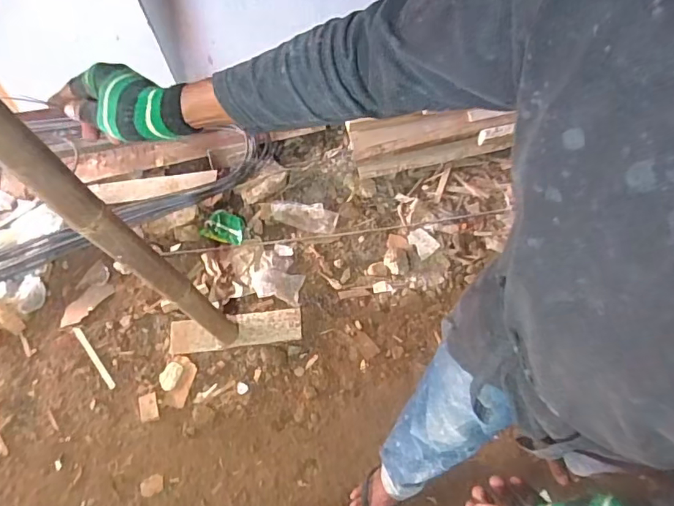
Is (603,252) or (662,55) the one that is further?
(603,252)

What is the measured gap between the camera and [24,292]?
4.936 feet

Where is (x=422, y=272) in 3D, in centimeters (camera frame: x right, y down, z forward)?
(26.2, 5.9, 149.8)

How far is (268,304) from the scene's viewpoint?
4.808 feet

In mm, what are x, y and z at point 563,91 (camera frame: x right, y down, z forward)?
(128, -91, 276)

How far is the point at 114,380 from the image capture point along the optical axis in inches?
54.87

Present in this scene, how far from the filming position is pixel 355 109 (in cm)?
50.2

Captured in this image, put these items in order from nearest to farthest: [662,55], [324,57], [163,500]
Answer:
[662,55], [324,57], [163,500]

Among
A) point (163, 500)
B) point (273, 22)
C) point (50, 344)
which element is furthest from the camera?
point (273, 22)

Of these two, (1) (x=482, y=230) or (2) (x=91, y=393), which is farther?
(1) (x=482, y=230)

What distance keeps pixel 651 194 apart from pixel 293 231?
4.559ft

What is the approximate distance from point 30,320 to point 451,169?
1.440 meters

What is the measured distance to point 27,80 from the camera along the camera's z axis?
1.655 metres

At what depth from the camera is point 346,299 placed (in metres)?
1.484

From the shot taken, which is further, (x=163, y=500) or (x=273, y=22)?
(x=273, y=22)

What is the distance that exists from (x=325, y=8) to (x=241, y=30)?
0.973 ft

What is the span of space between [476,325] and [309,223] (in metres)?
1.066

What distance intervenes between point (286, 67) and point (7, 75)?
160.7 centimetres

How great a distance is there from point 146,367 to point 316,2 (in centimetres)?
128.5

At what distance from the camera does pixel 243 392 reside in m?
1.356

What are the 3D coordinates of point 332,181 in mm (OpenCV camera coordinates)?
(-17, -245, 1677)

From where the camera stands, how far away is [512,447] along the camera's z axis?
1234mm

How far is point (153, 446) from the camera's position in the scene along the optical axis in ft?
4.270
